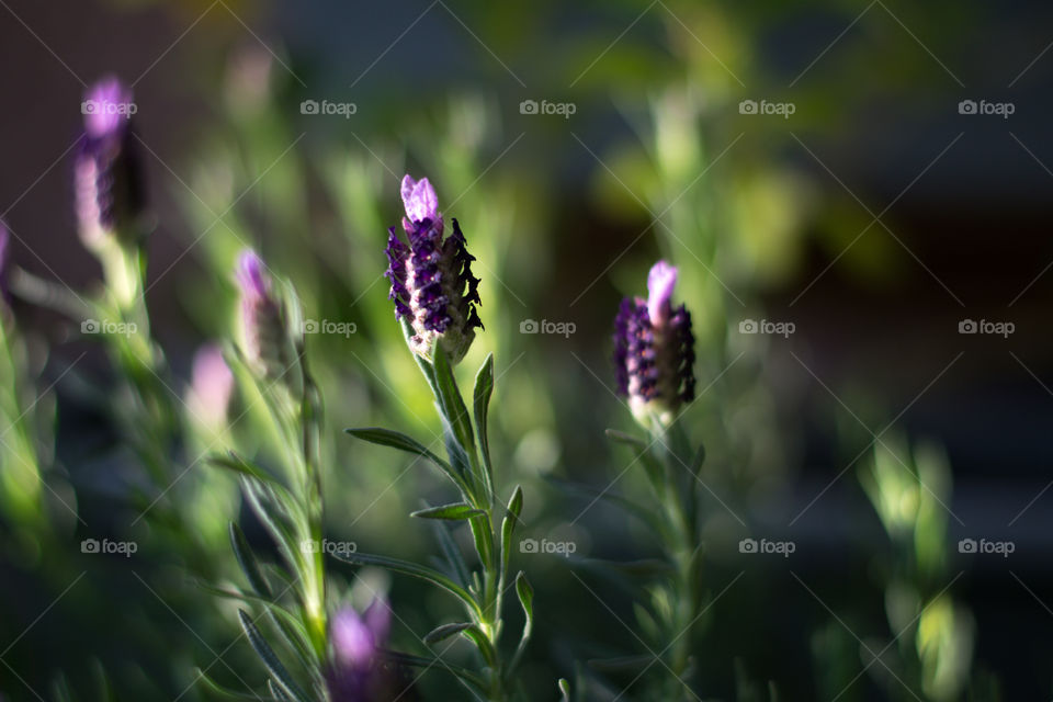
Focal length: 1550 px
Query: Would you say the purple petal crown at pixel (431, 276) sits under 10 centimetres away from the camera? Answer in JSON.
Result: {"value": false}
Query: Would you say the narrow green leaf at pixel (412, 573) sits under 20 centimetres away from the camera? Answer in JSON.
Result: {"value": false}
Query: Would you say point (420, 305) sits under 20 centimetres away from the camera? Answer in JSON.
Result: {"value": false}
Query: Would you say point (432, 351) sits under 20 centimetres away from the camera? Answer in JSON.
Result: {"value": false}
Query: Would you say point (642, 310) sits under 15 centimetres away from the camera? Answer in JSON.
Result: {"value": false}
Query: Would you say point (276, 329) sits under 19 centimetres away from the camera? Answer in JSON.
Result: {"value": false}
